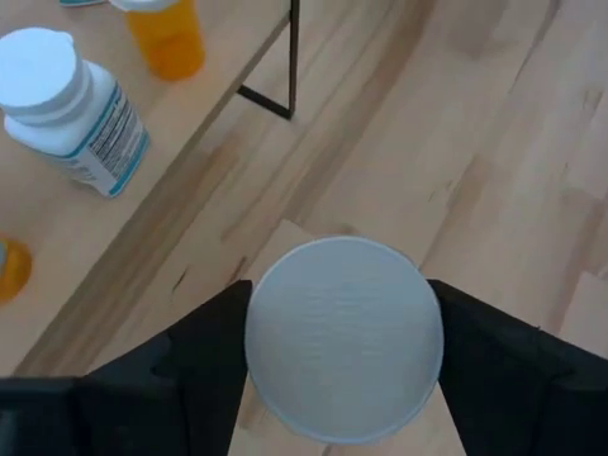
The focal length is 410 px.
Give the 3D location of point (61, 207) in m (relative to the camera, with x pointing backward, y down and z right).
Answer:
(-0.237, -0.012, -0.141)

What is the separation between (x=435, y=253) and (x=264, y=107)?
22.7 cm

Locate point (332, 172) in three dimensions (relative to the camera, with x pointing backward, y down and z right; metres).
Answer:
(-0.410, -0.055, 0.028)

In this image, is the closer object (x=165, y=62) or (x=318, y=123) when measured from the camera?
(x=165, y=62)

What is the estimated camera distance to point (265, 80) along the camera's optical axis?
43.7 cm

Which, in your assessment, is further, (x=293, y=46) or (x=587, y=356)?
(x=293, y=46)

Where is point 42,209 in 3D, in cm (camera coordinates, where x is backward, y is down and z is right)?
(-23.6, -1.1, -15.2)

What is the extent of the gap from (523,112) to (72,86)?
0.434 meters

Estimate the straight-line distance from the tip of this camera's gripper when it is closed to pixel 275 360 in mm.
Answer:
26

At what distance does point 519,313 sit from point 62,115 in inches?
15.20

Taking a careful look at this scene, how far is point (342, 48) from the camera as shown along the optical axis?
0.453 meters

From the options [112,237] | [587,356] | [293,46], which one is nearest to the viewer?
[587,356]

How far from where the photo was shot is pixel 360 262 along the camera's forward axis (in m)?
0.094

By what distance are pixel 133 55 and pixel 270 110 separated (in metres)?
0.177

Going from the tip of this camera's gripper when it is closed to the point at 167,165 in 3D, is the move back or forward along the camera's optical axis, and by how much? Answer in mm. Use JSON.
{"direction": "forward", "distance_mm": 139}

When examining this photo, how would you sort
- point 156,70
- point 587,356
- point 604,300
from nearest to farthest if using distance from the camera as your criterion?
point 587,356 < point 156,70 < point 604,300

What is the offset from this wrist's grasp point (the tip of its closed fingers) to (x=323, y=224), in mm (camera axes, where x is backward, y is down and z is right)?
(-284, -23, 9)

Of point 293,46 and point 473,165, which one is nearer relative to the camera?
point 293,46

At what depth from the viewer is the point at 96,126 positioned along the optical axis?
0.633 feet

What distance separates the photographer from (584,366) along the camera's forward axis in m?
0.063

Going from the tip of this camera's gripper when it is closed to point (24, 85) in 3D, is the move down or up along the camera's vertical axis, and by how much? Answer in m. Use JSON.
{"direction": "up", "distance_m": 0.077}

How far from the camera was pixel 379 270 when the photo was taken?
0.094 meters

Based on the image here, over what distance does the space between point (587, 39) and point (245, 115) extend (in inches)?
15.97

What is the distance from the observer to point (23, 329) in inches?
8.55

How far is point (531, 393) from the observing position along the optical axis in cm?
6.3

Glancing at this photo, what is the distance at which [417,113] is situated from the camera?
0.434 m

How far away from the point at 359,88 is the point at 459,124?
113mm
